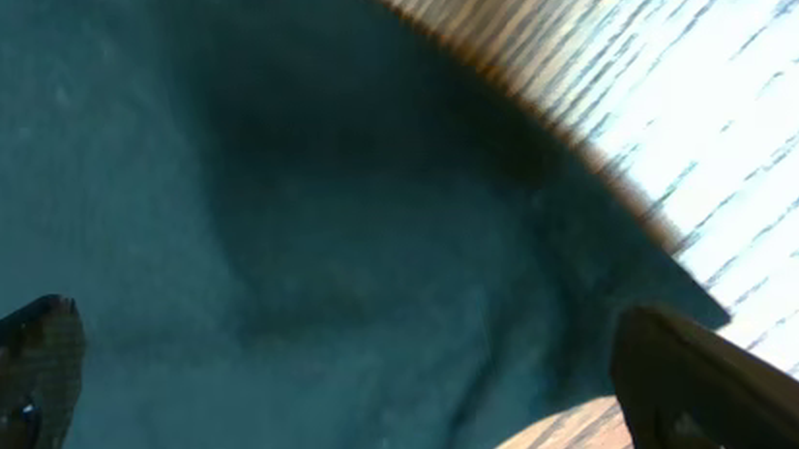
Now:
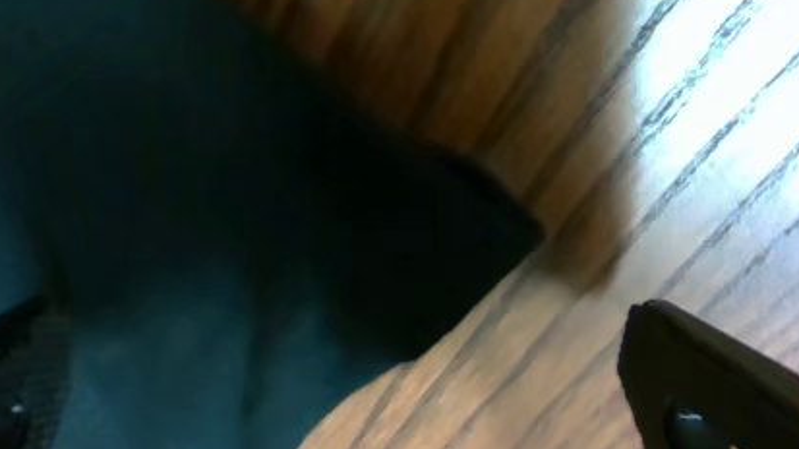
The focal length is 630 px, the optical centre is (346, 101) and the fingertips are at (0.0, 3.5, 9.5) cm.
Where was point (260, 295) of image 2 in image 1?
[497, 334]
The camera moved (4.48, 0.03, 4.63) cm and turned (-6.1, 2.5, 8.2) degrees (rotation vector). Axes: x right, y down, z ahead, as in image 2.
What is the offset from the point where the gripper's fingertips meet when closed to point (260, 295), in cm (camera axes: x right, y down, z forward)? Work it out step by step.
Same point in image 1: (497, 334)
Lens distortion: small
Corrected for the turn = (497, 334) rotated by (6.1, -2.5, -8.2) degrees = (490, 238)
Shift in x = 490 − 260 = 230 px
Pixels from centre = 490 − 346 = 144 px
Depth = (focal length × move right − pixels from centre × move ahead) / shift = (630 × 4.48 − 144 × 4.63) / 230 = (2822.4 − 666.72) / 230 = 2155.68 / 230 = 9.4 cm
Right of the camera = (x − centre x) × depth / focal length = (260 − 346) × 9.4 / 630 = -1.3 cm
Down from the camera = (y − centre y) × depth / focal length = (295 − 101) × 9.4 / 630 = 2.9 cm
Offset = (right, down, depth) − fingertips = (-1.3, 2.9, 9.4) − (0.0, 3.5, 9.5) = (-1.3, -0.6, -0.1) cm
Between the fingers? yes
